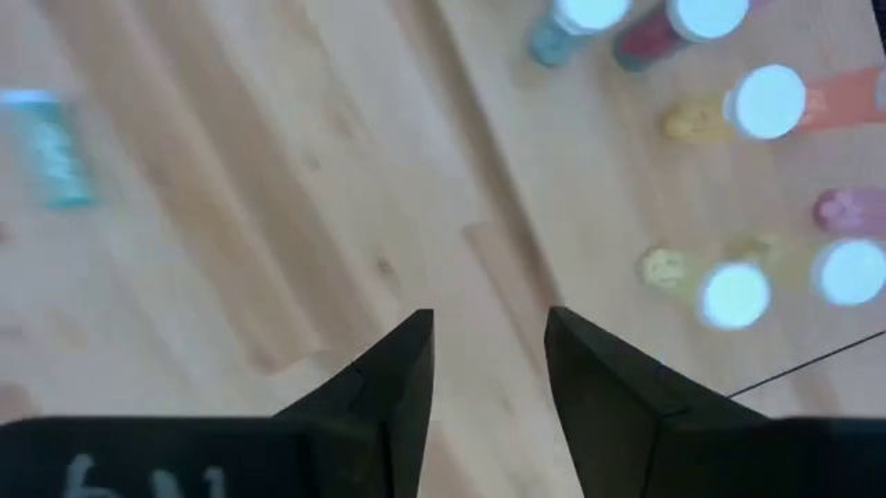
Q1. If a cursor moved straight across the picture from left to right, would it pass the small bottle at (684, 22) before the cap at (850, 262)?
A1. yes

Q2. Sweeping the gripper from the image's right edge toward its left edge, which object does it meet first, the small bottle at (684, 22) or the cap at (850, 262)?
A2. the cap

